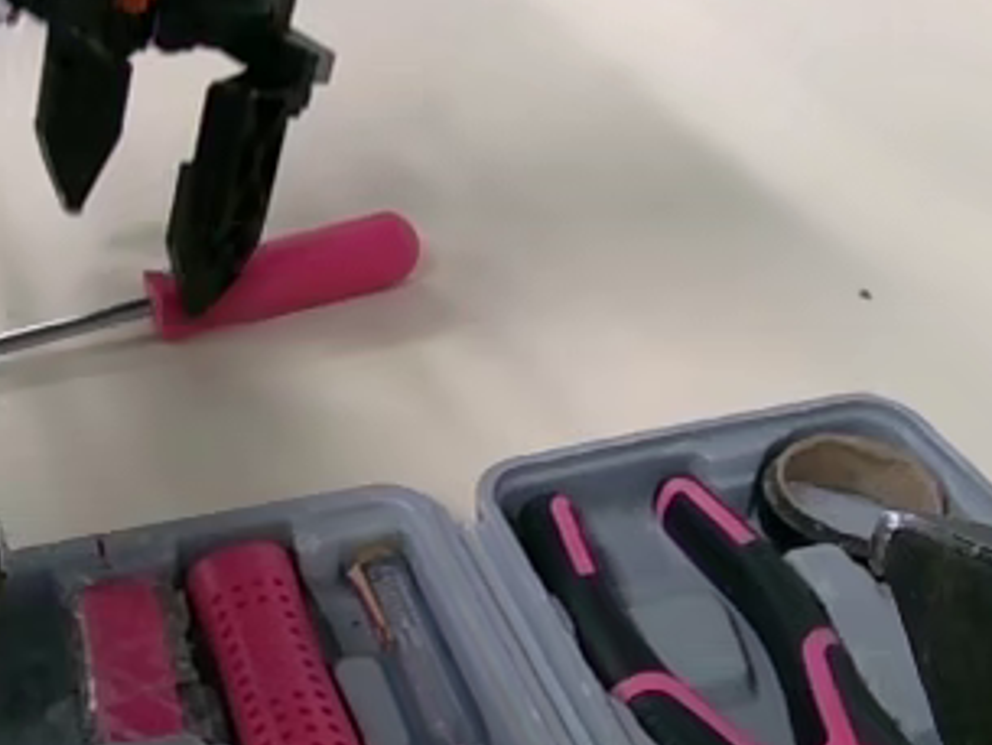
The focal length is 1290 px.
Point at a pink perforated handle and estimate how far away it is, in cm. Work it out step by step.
Pixel: (359, 255)
Opposite edges: (154, 309), (419, 242)
Size in pixels = √((419 − 154)² + (309 − 242)²) = 273 px
True size ≈ 8.5 cm
Distance = focal length × true size ÷ size in pixels = 1290 × 8.5 ÷ 273 = 40.2 cm
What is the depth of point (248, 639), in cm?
26.2
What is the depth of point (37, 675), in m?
0.26
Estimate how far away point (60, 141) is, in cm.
36.8
